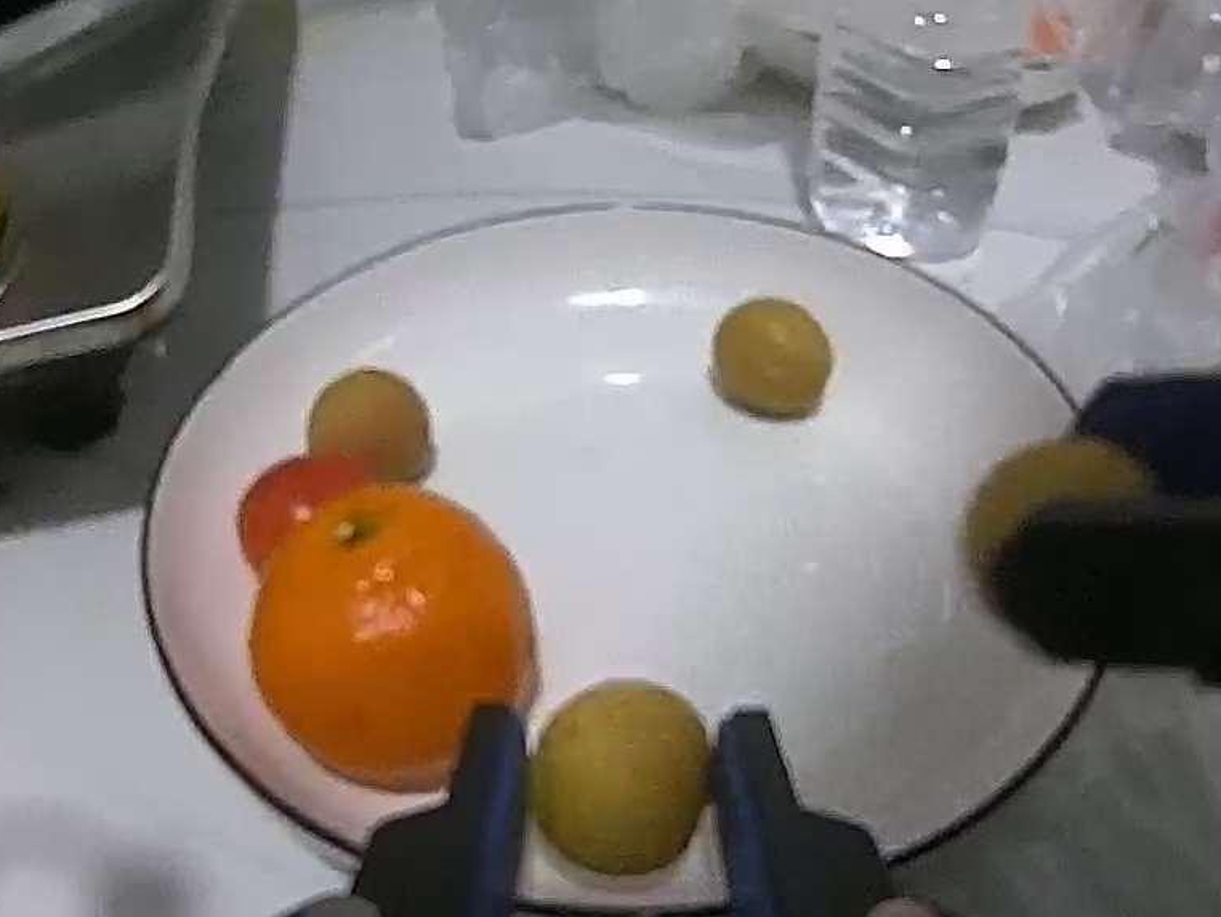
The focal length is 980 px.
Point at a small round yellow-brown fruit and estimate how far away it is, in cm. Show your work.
Pixel: (624, 751)
Endpoints: (620, 680), (620, 876)
Size in the image = 876 - 680 = 196 px
Real size: about 2.4 cm
Depth = focal length * real size / size in the image = 980 * 2.4 / 196 = 12.0 cm
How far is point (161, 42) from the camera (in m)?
0.223
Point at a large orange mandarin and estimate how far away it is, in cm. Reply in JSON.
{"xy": [393, 613], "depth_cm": 13.2}
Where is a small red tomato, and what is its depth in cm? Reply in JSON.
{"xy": [286, 491], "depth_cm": 16.7}
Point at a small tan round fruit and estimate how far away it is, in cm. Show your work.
Pixel: (366, 419)
Endpoints: (315, 399), (432, 445)
Size in the image = sqrt((432 - 315)^2 + (445 - 399)^2) = 126 px
Real size: about 2.5 cm
Depth = focal length * real size / size in the image = 980 * 2.5 / 126 = 19.4 cm
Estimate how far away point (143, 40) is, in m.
0.226
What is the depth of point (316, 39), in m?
0.469
